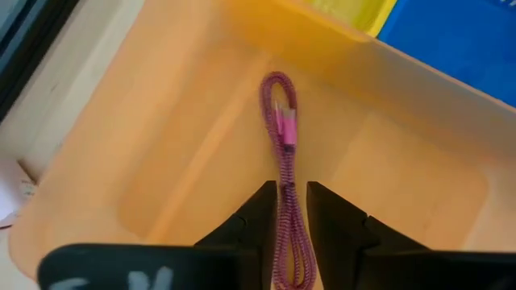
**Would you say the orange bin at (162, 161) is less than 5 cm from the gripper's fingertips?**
No

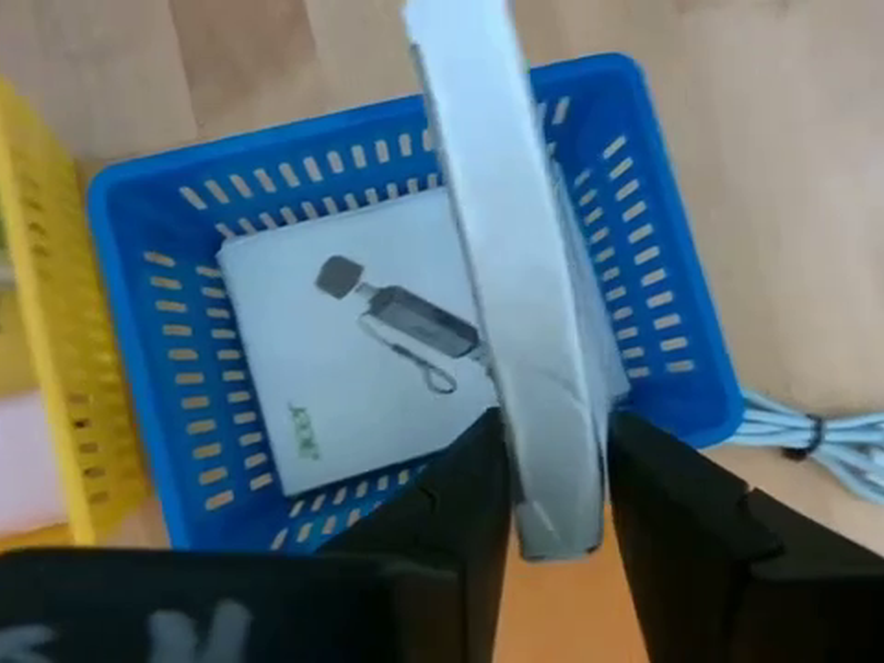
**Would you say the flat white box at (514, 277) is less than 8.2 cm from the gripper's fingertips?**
Yes

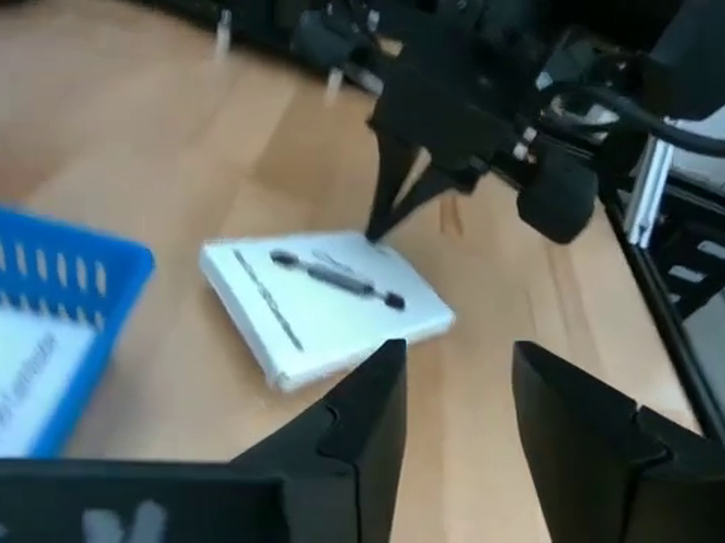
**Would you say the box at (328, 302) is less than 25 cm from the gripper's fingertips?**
Yes

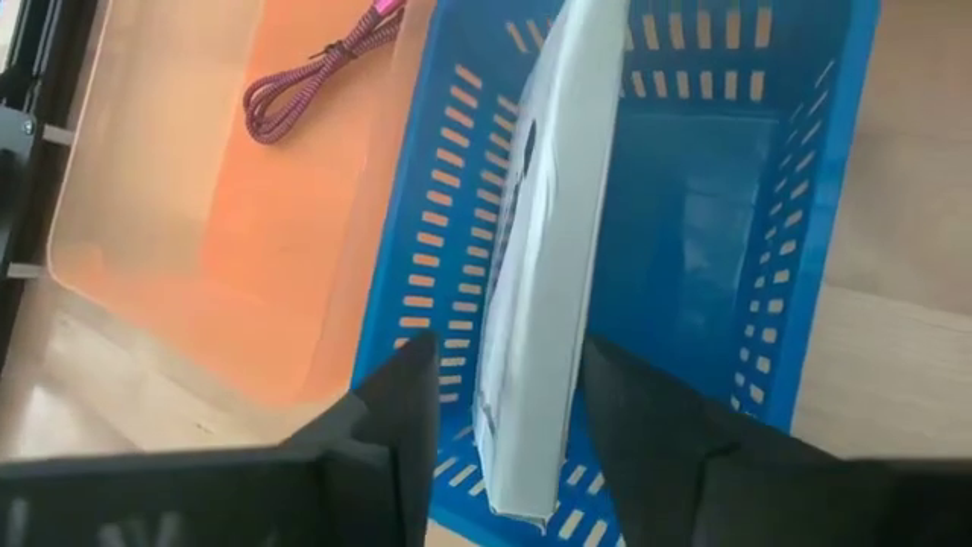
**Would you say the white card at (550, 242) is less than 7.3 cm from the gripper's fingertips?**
Yes

